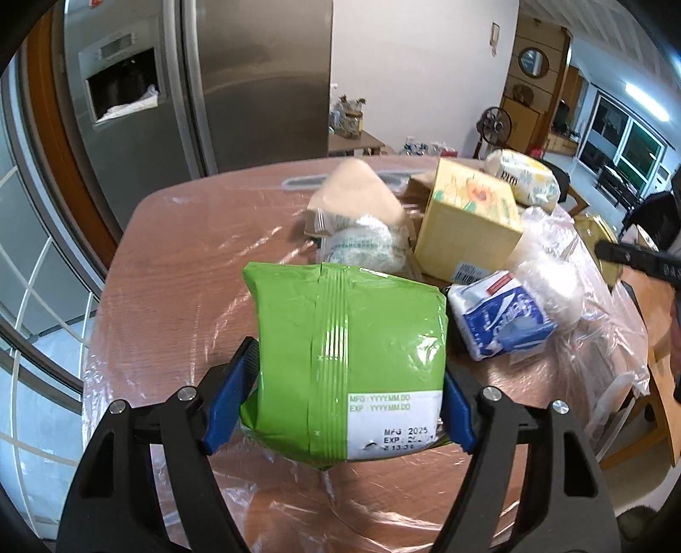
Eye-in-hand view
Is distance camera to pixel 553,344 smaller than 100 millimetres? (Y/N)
N.

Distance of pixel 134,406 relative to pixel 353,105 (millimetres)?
1717 millimetres.

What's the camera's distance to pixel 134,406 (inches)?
5.0 inches.

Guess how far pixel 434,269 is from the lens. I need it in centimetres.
21.0 centimetres.

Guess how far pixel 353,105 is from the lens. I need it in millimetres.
1367 millimetres.

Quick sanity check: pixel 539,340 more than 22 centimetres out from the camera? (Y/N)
N.

